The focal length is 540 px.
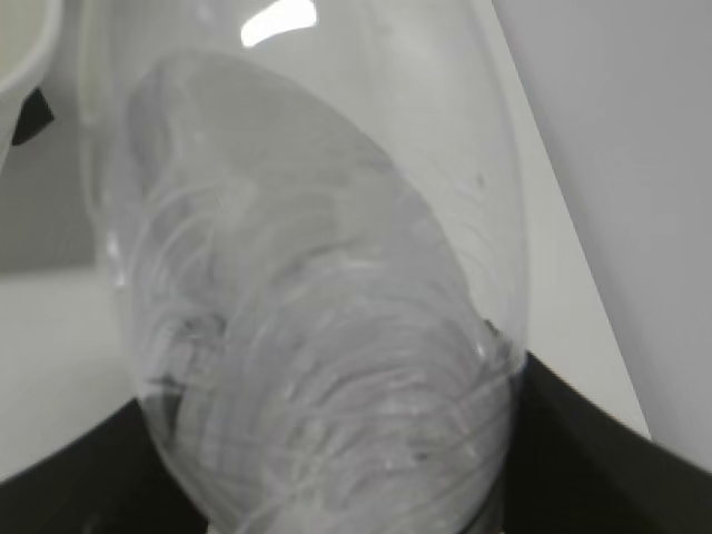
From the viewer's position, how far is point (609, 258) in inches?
12.64

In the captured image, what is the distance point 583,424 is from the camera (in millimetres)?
80

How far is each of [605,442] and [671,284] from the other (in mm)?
257

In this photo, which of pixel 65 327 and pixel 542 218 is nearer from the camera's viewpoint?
pixel 65 327

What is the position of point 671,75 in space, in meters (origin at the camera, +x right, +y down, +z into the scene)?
(0.161, -0.089, 0.283)

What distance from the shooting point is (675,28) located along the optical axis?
0.914ft

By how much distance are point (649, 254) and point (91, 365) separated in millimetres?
278

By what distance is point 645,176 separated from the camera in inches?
11.79

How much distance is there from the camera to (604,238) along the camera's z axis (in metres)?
0.322

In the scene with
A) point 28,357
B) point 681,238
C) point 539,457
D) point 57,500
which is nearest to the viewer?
point 57,500

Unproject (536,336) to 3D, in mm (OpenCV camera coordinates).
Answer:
(98, 49, 301)

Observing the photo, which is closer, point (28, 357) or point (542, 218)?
point (28, 357)

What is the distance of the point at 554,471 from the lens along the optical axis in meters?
0.082

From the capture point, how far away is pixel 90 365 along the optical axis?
0.177 metres

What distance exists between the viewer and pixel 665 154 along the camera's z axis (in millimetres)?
290

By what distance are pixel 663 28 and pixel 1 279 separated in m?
0.315

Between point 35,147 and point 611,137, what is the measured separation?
0.284 m

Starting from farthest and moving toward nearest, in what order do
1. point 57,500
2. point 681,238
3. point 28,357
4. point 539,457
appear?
point 681,238
point 28,357
point 539,457
point 57,500

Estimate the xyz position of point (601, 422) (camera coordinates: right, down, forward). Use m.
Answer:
(0.035, 0.026, 0.080)

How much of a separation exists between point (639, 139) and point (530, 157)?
68mm

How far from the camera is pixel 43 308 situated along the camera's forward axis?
174 millimetres

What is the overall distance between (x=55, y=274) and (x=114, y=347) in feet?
0.100

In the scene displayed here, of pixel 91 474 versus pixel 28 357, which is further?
pixel 28 357
